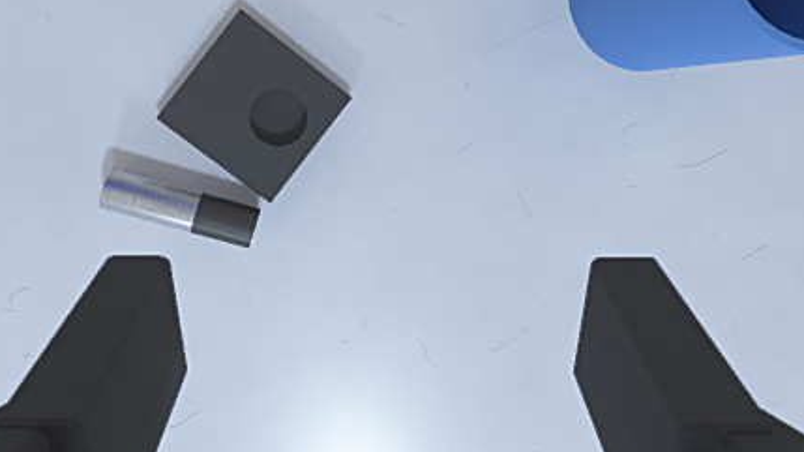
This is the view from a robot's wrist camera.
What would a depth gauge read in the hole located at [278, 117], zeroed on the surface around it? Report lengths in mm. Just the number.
8
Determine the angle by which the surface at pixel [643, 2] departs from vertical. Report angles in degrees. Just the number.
0
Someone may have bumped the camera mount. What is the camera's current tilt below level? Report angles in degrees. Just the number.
76
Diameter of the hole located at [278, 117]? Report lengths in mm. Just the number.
25
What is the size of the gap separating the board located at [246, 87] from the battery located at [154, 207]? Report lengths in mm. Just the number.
5
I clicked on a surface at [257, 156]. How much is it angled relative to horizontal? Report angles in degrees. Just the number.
0
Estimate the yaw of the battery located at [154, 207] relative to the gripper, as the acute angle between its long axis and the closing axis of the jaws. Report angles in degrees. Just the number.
17
